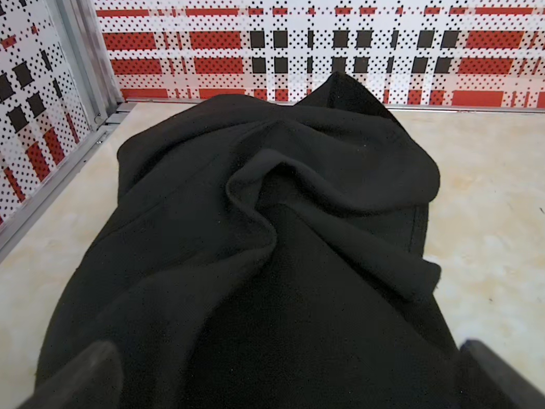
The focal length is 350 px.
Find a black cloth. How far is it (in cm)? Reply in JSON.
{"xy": [252, 279], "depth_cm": 17.7}
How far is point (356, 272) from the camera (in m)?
0.207
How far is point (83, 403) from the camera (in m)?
0.082
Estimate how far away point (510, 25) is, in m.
0.439
